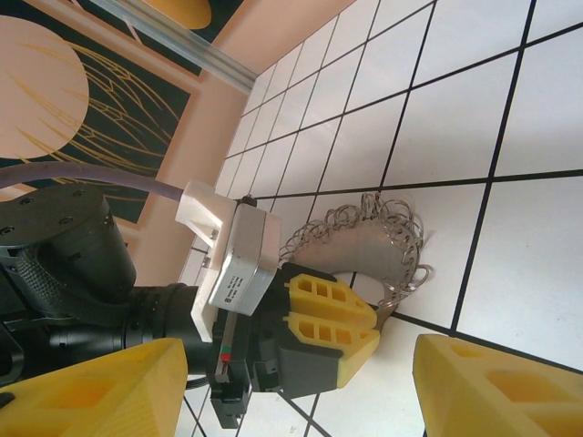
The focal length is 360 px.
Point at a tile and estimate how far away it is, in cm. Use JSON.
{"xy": [523, 302], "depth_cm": 18.8}
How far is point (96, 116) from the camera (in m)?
0.702
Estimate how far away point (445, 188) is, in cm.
25.7
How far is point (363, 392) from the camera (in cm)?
25.2
